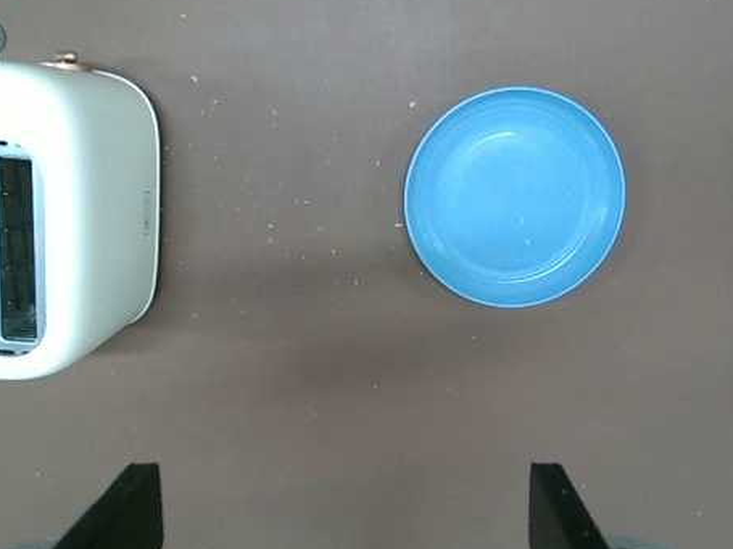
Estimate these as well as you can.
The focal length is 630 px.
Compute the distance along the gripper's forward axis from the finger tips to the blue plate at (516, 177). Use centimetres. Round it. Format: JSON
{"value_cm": 42}
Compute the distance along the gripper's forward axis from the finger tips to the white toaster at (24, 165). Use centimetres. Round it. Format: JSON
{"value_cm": 29}
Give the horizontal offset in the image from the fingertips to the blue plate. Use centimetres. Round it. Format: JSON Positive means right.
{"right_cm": 13}
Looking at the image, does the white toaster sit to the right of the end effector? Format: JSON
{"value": false}
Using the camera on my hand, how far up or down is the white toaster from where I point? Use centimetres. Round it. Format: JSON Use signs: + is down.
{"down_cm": -9}
